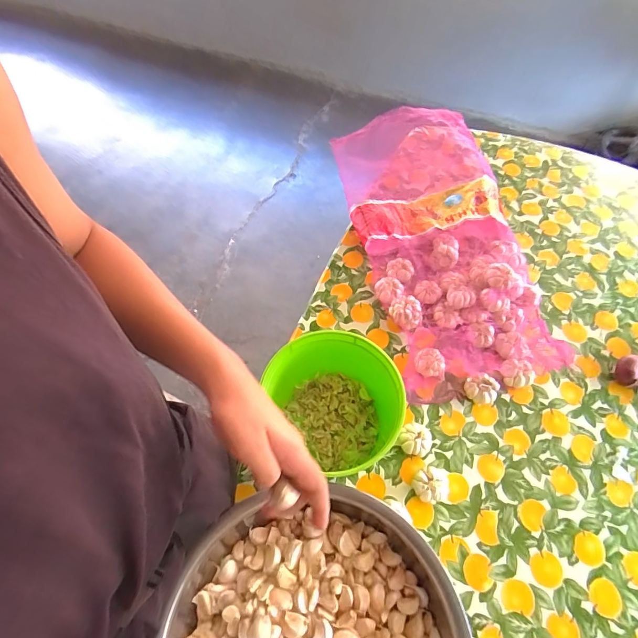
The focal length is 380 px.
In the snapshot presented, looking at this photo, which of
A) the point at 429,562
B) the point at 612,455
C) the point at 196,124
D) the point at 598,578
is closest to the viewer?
the point at 429,562

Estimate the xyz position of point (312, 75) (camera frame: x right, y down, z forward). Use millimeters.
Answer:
(-40, -1478, 2324)

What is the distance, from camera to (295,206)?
1.864 m

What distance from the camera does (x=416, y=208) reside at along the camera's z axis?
898mm

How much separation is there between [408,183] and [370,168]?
112mm

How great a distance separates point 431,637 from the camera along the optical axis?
1.628 feet

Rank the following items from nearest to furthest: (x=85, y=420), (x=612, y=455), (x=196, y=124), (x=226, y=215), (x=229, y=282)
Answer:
(x=85, y=420) → (x=612, y=455) → (x=229, y=282) → (x=226, y=215) → (x=196, y=124)

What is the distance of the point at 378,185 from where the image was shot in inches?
38.95

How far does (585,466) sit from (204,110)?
8.363ft

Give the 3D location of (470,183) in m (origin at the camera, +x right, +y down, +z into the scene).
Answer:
(0.345, -0.307, 0.868)

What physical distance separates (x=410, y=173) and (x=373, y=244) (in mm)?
278

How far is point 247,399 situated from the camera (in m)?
0.354

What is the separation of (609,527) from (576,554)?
7.5 centimetres

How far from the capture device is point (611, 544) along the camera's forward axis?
0.598 meters

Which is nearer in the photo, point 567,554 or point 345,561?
point 345,561

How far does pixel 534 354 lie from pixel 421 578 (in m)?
0.457

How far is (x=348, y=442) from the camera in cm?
65.8

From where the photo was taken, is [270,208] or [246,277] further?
[270,208]

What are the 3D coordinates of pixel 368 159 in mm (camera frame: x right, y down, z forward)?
(135, -432, 1038)

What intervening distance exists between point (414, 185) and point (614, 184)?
1.686 ft

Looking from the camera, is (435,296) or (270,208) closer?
(435,296)

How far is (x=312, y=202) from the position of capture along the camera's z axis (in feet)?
6.194

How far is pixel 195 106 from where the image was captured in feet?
7.707
